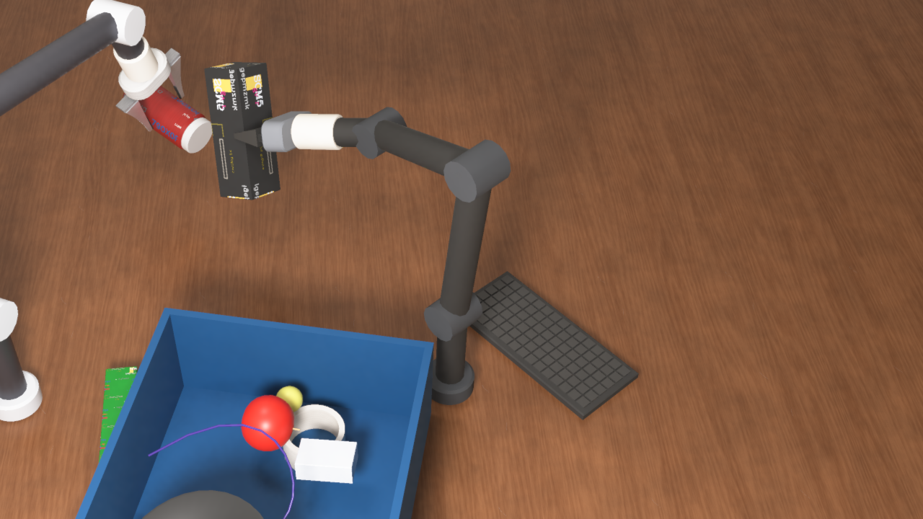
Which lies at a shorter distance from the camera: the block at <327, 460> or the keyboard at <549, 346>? The block, by the look of it.
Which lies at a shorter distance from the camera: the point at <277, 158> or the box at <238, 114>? The box at <238, 114>, by the look of it.
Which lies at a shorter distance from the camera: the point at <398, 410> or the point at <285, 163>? The point at <398, 410>, by the look of it.
